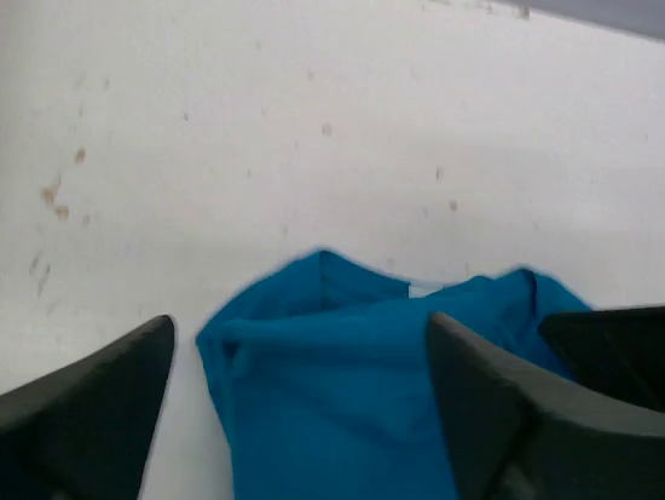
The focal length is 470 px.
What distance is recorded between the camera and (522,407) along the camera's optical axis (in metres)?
0.08

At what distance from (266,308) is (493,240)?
17.8cm

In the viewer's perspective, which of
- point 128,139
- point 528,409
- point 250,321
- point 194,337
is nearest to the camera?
point 528,409

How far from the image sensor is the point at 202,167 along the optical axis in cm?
30.7

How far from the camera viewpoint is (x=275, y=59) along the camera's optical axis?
0.34 m

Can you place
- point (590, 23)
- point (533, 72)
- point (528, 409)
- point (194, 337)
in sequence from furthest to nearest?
1. point (590, 23)
2. point (533, 72)
3. point (194, 337)
4. point (528, 409)

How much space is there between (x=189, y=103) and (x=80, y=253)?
0.399ft

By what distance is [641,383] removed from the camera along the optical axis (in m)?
0.18

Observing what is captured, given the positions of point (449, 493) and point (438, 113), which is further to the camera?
point (438, 113)

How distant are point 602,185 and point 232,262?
311 mm

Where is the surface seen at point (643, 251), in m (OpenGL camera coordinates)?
(0.255, -0.001, -0.385)

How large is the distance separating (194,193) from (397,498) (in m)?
0.22

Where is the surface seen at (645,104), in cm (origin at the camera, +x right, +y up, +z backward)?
(29.0, 13.5, -43.6)

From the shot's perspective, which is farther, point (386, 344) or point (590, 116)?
point (590, 116)

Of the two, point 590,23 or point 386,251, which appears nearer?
point 386,251

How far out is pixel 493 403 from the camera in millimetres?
97

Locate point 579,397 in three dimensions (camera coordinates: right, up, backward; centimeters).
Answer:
(4.4, -2.6, -8.4)

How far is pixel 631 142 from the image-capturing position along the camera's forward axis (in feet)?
1.37

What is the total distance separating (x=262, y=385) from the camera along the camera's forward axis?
0.25 metres

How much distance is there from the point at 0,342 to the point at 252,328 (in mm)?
137

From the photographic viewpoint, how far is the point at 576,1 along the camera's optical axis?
449mm

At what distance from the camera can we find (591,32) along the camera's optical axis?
1.457ft

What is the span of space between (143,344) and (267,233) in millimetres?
187
